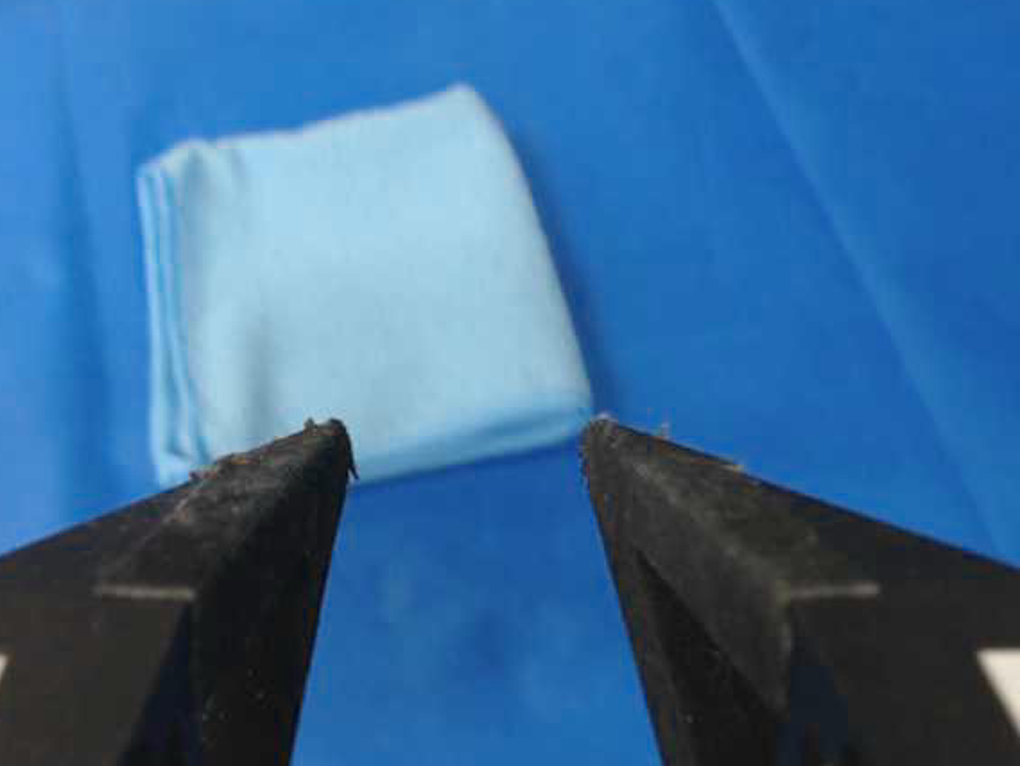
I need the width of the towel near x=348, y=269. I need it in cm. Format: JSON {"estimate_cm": 14.5}
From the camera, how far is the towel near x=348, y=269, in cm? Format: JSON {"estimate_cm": 41.9}
